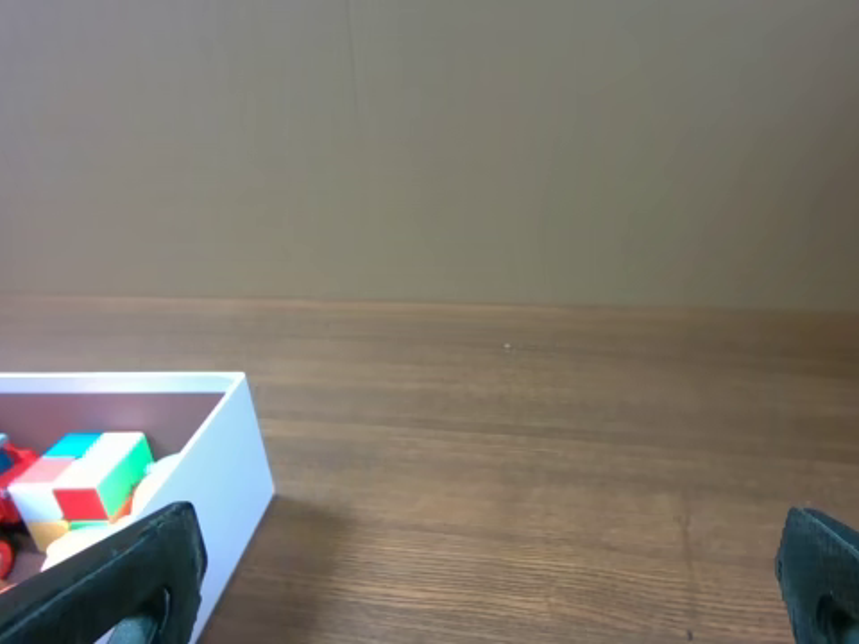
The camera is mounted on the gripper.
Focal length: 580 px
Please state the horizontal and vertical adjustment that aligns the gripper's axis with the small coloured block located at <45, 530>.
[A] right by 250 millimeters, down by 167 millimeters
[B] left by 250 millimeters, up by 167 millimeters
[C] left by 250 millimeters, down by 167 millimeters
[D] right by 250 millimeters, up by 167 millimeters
C
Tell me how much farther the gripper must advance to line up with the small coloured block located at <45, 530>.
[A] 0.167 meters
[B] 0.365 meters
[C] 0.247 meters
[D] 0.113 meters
A
